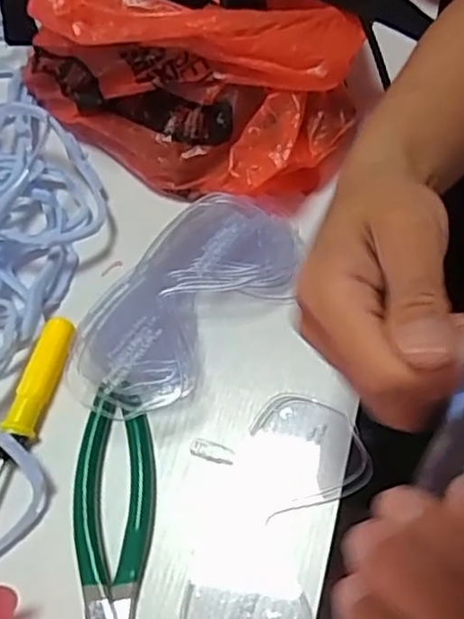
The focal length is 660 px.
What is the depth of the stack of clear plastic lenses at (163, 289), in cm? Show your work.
Edges: (81, 403), (283, 217)
Real size ≈ 16.2 cm
Size in pixels = √((283 − 81)² + (403 − 217)²) = 275 px
Depth = focal length × real size / size in pixels = 660 × 16.2 / 275 = 38.9 cm
